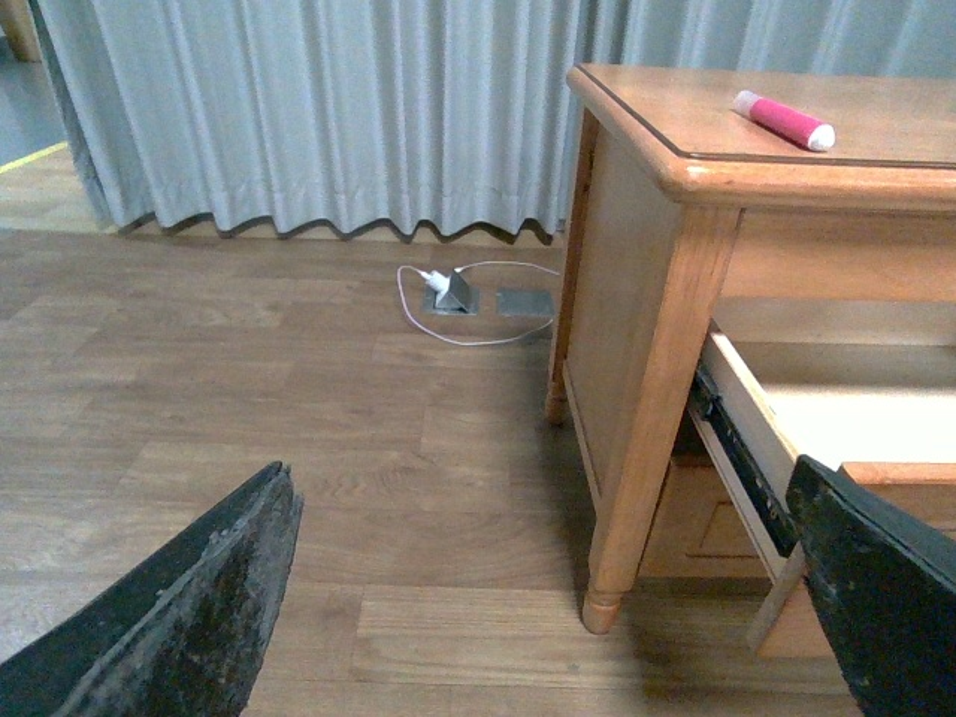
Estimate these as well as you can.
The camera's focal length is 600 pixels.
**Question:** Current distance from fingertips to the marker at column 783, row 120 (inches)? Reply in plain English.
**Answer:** The marker at column 783, row 120 lies roughly 15.2 in from the fingertips.

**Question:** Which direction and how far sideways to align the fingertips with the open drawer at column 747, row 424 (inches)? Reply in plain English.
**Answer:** Centering the tool tip on the open drawer at column 747, row 424 calls for a sideways translation of 6.4 in right.

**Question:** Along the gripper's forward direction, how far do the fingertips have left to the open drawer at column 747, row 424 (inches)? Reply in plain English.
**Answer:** Looking down the gripper's axis, the fingertips are behind the open drawer at column 747, row 424 by 9.1 in.

